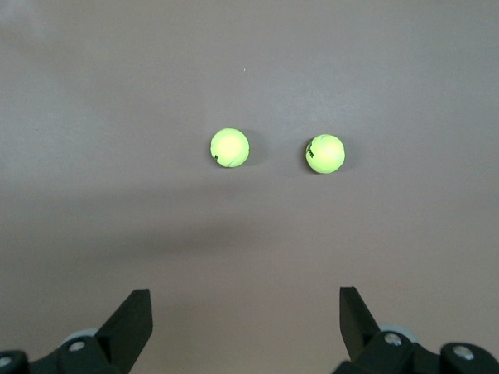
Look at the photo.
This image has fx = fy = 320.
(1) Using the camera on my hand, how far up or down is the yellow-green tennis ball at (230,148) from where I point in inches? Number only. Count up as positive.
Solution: +2.5
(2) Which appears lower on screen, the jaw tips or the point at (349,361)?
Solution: the point at (349,361)
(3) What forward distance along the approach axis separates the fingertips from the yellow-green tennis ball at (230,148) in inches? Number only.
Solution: 14.9
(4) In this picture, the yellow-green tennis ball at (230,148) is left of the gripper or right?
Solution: left
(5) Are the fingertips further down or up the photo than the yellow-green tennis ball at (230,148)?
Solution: down
